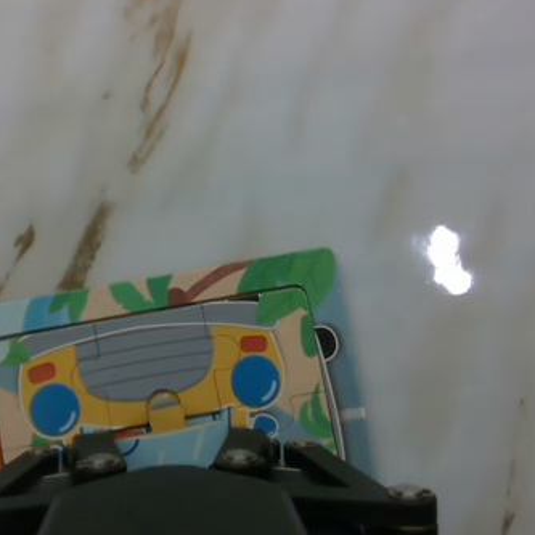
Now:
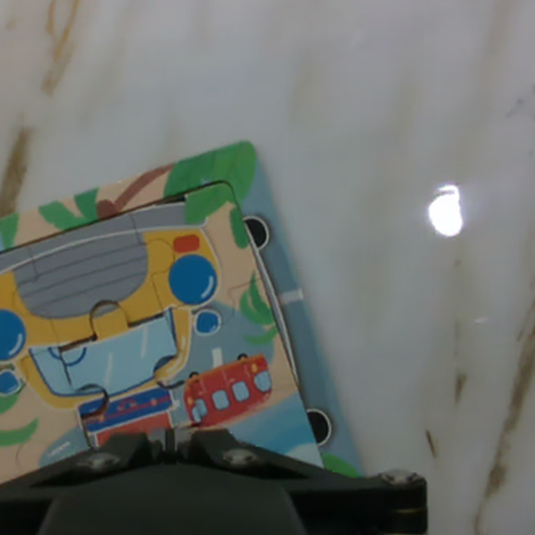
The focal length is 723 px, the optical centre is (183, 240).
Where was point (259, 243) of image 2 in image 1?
[327, 354]
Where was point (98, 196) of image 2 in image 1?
[171, 283]
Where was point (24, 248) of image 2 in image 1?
[90, 325]
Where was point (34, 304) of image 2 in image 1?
[92, 383]
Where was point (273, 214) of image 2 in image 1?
[345, 327]
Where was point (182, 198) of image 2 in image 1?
[255, 297]
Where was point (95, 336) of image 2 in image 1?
[148, 425]
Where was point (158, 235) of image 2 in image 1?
[226, 331]
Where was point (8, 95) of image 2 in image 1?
[94, 167]
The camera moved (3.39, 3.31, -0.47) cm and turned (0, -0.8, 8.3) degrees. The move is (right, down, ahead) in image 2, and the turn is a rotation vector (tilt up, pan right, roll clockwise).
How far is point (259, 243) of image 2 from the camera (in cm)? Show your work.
In image 1: (327, 354)
Lens distortion: small
Corrected for the turn = (327, 354) rotated by (0, 0.8, -8.3) degrees = (353, 332)
Parallax in x = 353 − 259 = 94 px
Pixels from centre = 353 − 183 = 170 px
Depth = (focal length × move right − pixels from centre × move ahead) / parallax = (723 × 3.39 − 170 × (-0.47)) / 94 = (2450.97 − (-79.9)) / 94 = 2530.87 / 94 = 26.9 cm
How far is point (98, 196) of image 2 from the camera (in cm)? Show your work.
In image 1: (171, 283)
Lens distortion: small
Corrected for the turn = (171, 283) rotated by (0, 0.8, -8.3) degrees = (187, 284)
Parallax in x = 187 − 98 = 89 px
Pixels from centre = 187 − 183 = 4 px
Depth = (focal length × move right − pixels from centre × move ahead) / parallax = (723 × 3.39 − 4 × (-0.47)) / 89 = (2450.97 − (-1.88)) / 89 = 2452.85 / 89 = 27.6 cm
